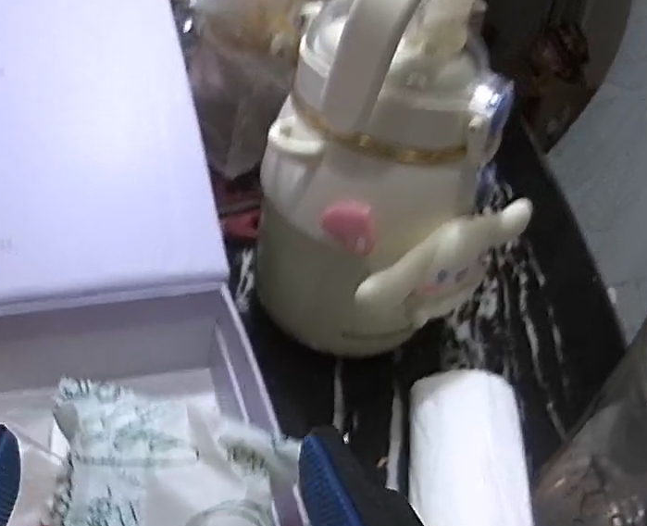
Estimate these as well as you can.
Looking at pixel (x=45, y=388) and pixel (x=258, y=52), the camera sits closer to pixel (x=45, y=388).
Pixel (x=635, y=106) sits deeper in the scene than pixel (x=523, y=341), by 0.346 metres.
From where the picture was taken, pixel (x=219, y=332) is about 0.238 metres away.
The distance from the camera to pixel (x=481, y=61) comes out to 0.214 metres.
The distance between the lens and pixel (x=499, y=181) is 0.455 metres.
